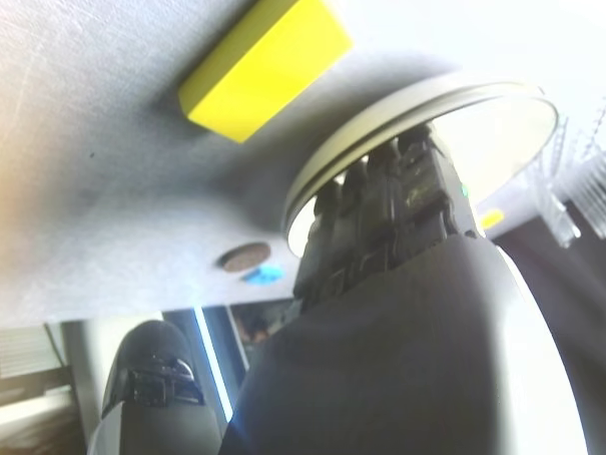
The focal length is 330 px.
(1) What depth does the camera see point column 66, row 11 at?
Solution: From where the picture was taken, point column 66, row 11 is about 4.1 in away.
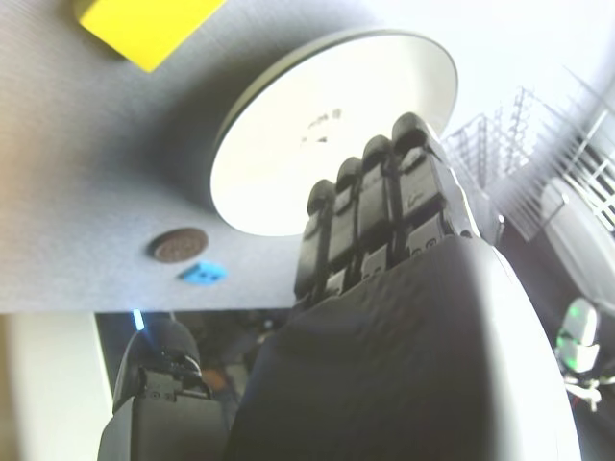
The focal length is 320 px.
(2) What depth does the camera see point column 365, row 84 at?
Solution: From where the picture was taken, point column 365, row 84 is about 8.4 in away.
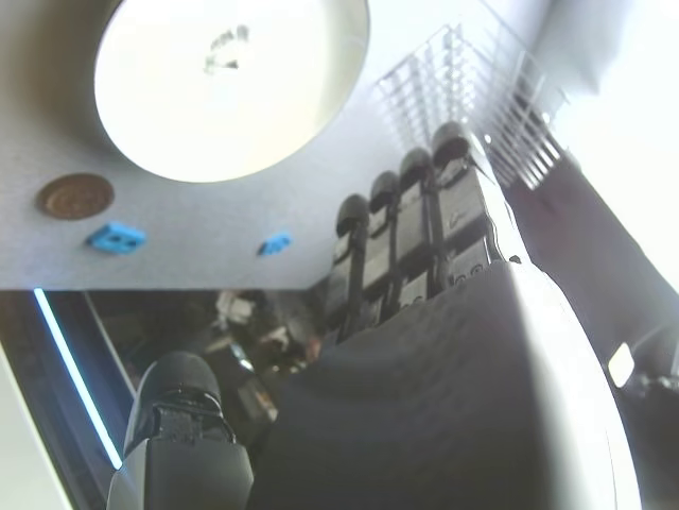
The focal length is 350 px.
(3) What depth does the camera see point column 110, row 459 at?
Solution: From where the picture was taken, point column 110, row 459 is about 19.8 in away.
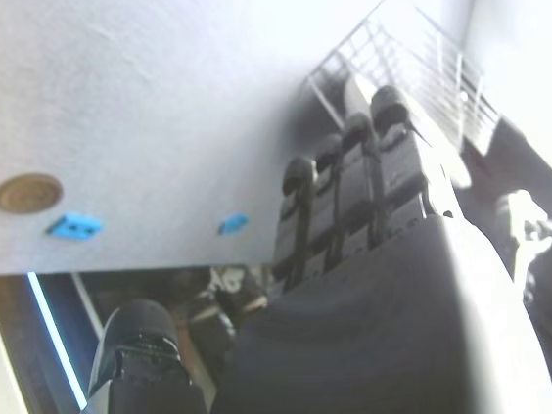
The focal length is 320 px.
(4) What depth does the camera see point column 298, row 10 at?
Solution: From where the picture was taken, point column 298, row 10 is about 11.5 in away.
